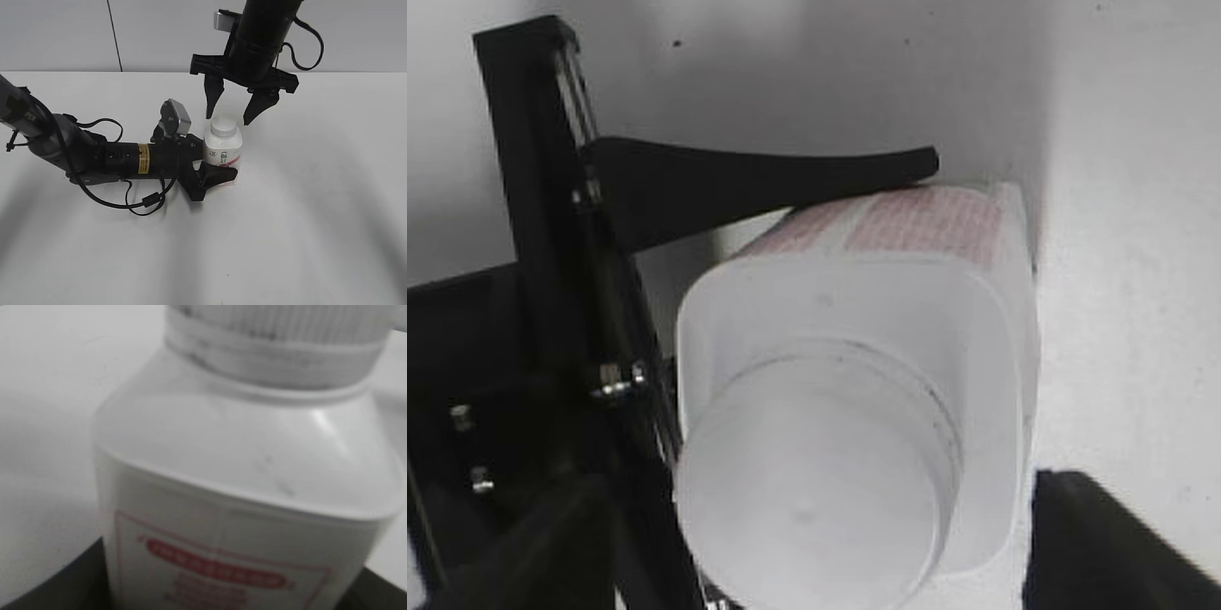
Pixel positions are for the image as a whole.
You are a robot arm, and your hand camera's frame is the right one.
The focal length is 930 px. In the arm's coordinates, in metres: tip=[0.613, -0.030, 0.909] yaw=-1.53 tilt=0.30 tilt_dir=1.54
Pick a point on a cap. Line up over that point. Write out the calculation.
Cap: at (814, 483)
Going straight down, the gripper lands at: (833, 520)
Error right in the picture ≈ -0.003 m
Error up in the picture ≈ 0.005 m
Picture right, in the arm's axes = (cos(yaw), sin(yaw)) = (cos(-1.53), sin(-1.53)) = (0.041, -0.999)
Picture up, in the arm's axes = (-sin(yaw), cos(yaw)) = (0.999, 0.041)
Move = error right × picture right + error up × picture up = -0.003 × (0.041, -0.999) + 0.005 × (0.999, 0.041) = (0.005, 0.003) m
New position = tip + move = (0.613, -0.030) + (0.005, 0.003) = (0.618, -0.027) m
Distance to move = √(0.005² + 0.003²) = 0.006 m
Already lined up (within 0.02 m)? 0.006 < 0.02, so yes
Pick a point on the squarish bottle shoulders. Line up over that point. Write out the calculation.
Squarish bottle shoulders: at (987, 335)
Going straight down, the gripper lands at: (833, 520)
Error right in the picture ≈ 0.017 m
Error up in the picture ≈ 0.017 m
Picture right, in the arm's axes = (cos(yaw), sin(yaw)) = (cos(-1.53), sin(-1.53)) = (0.041, -0.999)
Picture up, in the arm's axes = (-sin(yaw), cos(yaw)) = (0.999, 0.041)
Move = error right × picture right + error up × picture up = 0.017 × (0.041, -0.999) + 0.017 × (0.999, 0.041) = (0.018, -0.016) m
New position = tip + move = (0.613, -0.030) + (0.018, -0.016) = (0.631, -0.046) m
Distance to move = √(0.018² + (-0.016)²) = 0.024 m
Already lined up (within 0.02 m)? 0.024 ≥ 0.02, so no
